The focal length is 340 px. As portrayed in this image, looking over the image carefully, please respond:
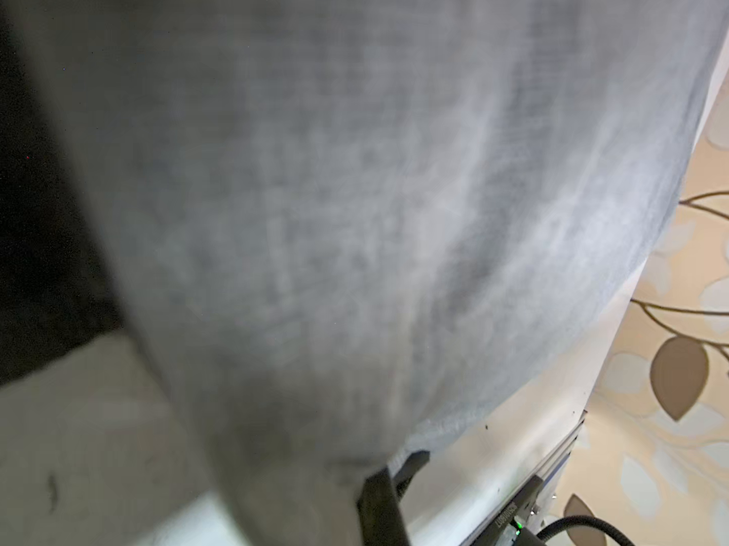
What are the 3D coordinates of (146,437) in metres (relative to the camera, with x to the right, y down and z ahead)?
(-0.047, 0.033, 0.070)

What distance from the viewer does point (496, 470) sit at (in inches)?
11.53

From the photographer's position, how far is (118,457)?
0.221 feet

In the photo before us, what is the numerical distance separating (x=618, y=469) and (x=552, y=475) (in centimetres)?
12.7

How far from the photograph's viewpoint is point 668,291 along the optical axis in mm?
507

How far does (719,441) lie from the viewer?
475 millimetres

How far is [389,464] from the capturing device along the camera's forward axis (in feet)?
0.312

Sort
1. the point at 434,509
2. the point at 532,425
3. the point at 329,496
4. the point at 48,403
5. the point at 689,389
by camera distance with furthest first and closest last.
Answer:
the point at 689,389
the point at 532,425
the point at 434,509
the point at 329,496
the point at 48,403

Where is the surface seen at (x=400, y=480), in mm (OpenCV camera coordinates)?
(14, 80, 142)

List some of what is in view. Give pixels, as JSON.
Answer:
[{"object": "bag", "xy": [386, 176]}]

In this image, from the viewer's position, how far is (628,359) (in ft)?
1.767

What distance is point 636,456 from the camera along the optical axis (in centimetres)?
53.4

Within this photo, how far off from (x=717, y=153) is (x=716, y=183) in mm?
38

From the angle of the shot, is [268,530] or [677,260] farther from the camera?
[677,260]

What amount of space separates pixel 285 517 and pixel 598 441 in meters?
0.658

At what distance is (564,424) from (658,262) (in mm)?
264

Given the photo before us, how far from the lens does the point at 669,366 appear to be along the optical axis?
1.664ft

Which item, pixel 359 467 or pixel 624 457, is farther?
pixel 624 457
